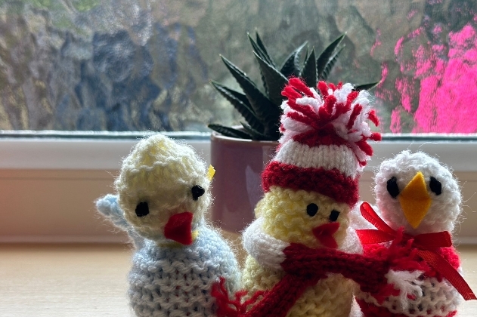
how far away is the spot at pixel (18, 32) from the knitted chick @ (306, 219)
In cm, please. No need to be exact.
33 centimeters

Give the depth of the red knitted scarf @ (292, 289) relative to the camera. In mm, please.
400 millimeters

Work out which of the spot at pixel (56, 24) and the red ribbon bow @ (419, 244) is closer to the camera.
the red ribbon bow @ (419, 244)

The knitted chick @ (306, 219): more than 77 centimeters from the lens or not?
no

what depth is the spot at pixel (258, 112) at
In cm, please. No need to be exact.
50 centimeters

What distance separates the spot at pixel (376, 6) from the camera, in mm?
635 millimeters

